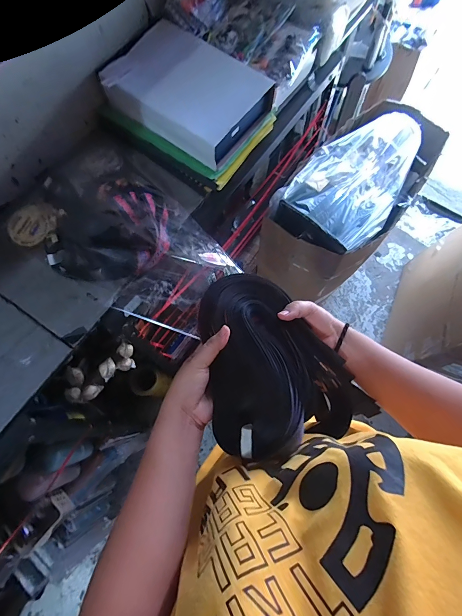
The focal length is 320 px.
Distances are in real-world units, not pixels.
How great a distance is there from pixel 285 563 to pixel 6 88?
0.78 meters

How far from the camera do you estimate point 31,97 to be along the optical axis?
59.9 cm

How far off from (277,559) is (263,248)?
0.87 meters

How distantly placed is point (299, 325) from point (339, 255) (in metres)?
0.47

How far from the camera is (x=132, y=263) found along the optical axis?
582 millimetres

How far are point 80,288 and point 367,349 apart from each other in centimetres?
50.3

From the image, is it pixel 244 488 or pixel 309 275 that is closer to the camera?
pixel 244 488

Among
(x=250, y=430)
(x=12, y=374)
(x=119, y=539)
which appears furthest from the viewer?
(x=12, y=374)

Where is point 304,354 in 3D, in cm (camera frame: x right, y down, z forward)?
(9.5, 6.0, 41.0)

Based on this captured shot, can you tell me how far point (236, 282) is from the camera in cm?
43.9

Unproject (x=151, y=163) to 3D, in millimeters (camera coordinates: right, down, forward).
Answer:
(-169, -307, 684)

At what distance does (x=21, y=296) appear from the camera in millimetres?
590

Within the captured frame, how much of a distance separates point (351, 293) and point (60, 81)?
4.096 feet

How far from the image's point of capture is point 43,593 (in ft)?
3.58

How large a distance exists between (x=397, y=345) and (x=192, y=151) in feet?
3.18

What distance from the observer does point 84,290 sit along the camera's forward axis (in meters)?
0.60

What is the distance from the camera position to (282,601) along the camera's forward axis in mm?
186

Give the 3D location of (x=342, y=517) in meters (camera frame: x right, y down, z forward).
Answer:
(0.076, 0.144, 0.214)

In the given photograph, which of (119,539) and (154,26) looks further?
(154,26)

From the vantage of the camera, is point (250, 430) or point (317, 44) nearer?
point (250, 430)

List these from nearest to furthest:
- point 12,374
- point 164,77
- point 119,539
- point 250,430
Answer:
point 119,539, point 250,430, point 12,374, point 164,77

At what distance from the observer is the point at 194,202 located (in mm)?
674

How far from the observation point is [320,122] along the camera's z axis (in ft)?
3.32
